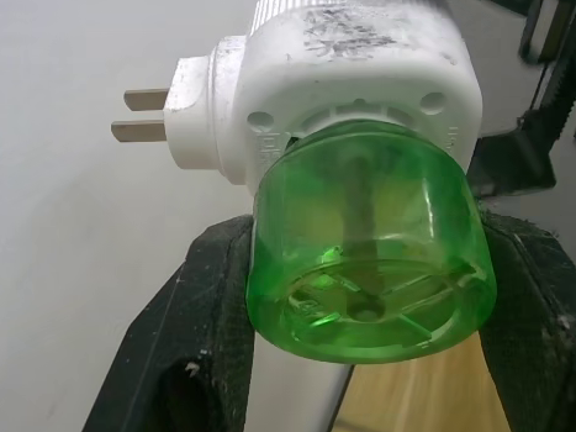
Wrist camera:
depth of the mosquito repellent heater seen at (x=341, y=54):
8.1 centimetres
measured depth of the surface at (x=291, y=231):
7.4 centimetres
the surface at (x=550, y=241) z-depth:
7.3 centimetres
